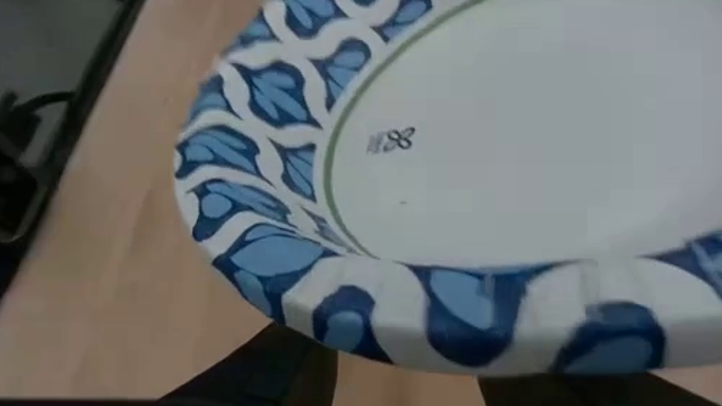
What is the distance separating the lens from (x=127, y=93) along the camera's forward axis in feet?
1.00

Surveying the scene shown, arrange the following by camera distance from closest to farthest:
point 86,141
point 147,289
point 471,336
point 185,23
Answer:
point 471,336, point 147,289, point 86,141, point 185,23

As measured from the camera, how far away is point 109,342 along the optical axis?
208mm

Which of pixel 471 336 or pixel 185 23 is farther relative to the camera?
pixel 185 23

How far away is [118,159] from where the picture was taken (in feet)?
0.90

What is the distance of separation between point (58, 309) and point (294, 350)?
204 mm

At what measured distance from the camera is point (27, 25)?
36.1cm

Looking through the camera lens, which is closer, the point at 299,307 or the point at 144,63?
the point at 299,307

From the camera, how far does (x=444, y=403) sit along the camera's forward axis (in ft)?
0.60

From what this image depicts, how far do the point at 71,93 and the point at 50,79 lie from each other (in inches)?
1.12

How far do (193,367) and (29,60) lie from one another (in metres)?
0.28

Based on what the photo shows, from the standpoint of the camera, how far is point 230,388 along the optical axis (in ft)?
0.19

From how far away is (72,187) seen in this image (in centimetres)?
26.3

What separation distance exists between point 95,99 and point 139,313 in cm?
16.3

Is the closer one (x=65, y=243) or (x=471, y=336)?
(x=471, y=336)

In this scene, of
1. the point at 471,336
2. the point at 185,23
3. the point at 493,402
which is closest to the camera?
the point at 471,336

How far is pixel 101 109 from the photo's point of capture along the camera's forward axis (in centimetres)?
29.8

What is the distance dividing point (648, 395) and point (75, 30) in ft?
1.36

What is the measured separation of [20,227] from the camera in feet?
0.77

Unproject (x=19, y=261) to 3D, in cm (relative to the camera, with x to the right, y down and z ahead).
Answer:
(-17.6, 3.0, 23.7)

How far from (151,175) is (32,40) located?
185 mm

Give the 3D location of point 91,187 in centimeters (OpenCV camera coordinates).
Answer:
(-15.2, -0.9, 26.2)

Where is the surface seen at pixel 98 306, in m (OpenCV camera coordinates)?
(-0.125, 0.049, 0.220)
